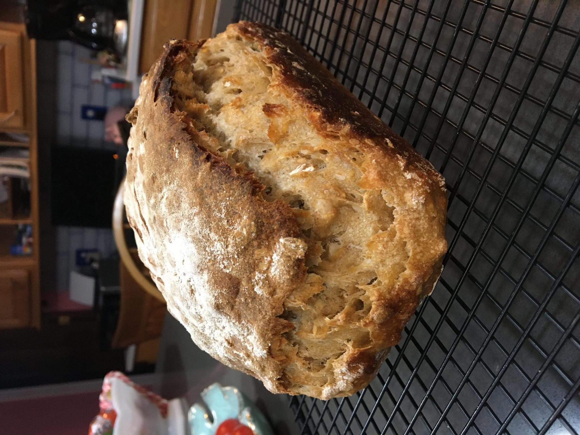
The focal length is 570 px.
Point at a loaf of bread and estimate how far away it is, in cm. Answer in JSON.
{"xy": [278, 213], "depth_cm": 30.0}
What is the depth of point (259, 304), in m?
0.304
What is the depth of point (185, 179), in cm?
31.7
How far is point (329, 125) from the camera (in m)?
0.308
